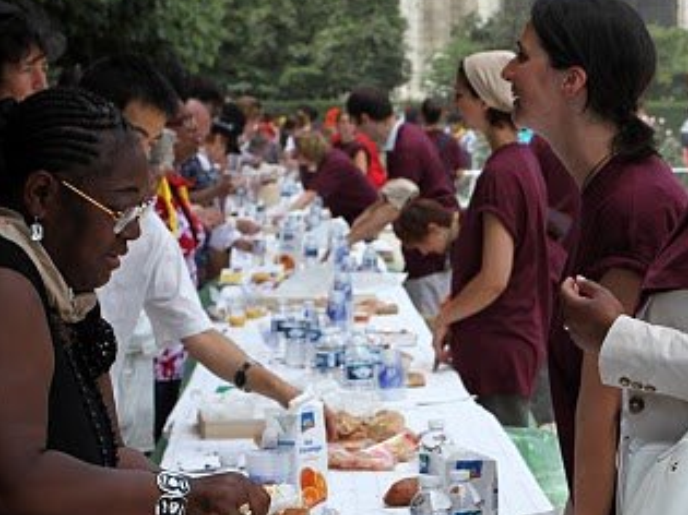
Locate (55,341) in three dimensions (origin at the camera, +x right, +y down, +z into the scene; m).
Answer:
(-0.39, 0.12, 3.40)

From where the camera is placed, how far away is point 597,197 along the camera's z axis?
169 inches

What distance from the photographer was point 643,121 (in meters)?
4.32

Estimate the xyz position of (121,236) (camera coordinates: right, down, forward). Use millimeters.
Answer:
(-314, -29, 3508)

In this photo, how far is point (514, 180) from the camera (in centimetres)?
704

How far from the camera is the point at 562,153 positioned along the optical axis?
4.39 meters

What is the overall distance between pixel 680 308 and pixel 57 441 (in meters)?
1.02

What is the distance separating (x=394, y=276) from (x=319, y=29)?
88.6ft

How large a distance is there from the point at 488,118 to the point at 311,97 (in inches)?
1264

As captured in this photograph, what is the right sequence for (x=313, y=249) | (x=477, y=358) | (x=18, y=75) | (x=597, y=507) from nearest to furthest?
(x=597, y=507)
(x=18, y=75)
(x=477, y=358)
(x=313, y=249)

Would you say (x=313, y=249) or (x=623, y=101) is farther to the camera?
(x=313, y=249)

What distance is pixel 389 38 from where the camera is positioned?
129ft

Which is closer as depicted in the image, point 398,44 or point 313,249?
point 313,249

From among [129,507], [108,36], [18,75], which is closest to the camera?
[129,507]

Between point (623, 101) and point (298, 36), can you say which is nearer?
point (623, 101)

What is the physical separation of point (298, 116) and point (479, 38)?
10789mm

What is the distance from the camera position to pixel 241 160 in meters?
21.4

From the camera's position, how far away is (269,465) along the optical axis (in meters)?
5.18

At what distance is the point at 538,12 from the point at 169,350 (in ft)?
15.4

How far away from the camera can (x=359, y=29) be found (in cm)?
3865

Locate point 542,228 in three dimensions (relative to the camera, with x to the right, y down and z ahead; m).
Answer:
(0.58, -0.09, 7.21)

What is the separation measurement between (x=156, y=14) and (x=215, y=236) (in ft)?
22.2

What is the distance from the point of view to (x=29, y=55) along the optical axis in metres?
6.03
